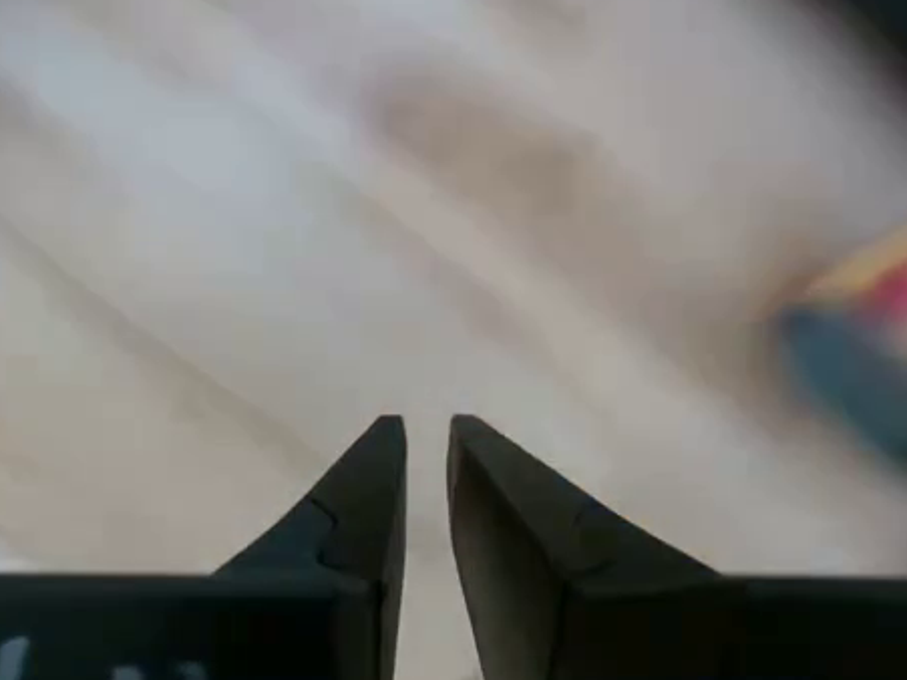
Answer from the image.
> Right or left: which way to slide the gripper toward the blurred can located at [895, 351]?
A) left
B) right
B
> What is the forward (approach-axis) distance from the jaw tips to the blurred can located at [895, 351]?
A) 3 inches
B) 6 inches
A
